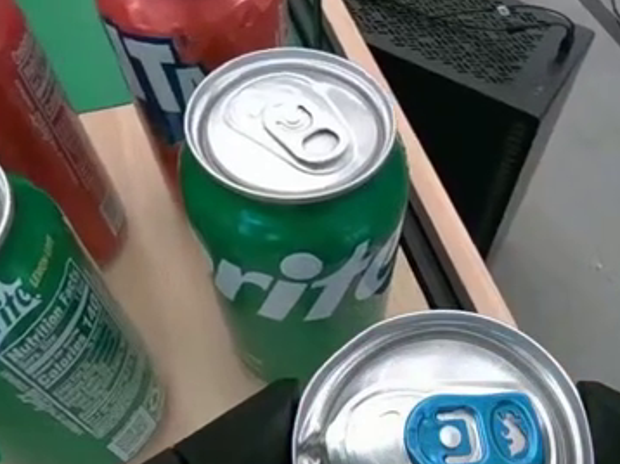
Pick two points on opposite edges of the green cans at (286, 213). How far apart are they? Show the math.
Actual size: about 5.9 cm
Edges: (198, 236), (408, 182)
Size in the image = sqrt((408 - 198)^2 + (236 - 182)^2) = 217 px
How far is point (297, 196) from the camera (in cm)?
13.4
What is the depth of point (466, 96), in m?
0.844
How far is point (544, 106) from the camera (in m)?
0.821
